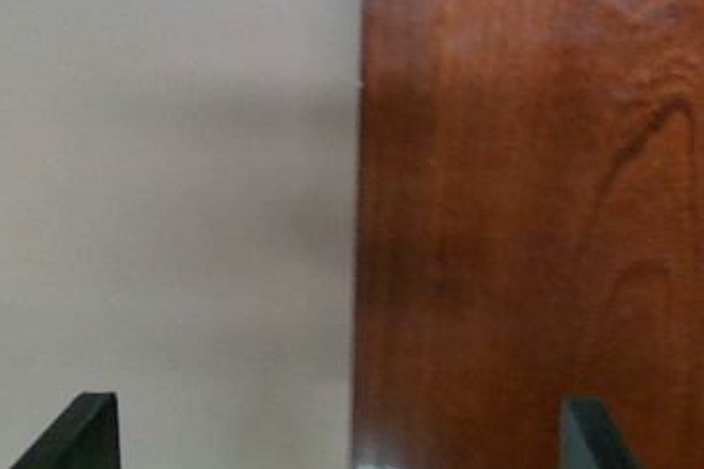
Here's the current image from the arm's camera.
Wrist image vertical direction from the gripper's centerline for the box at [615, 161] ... Up
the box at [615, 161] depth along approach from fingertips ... 8 in
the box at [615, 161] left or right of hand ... Right
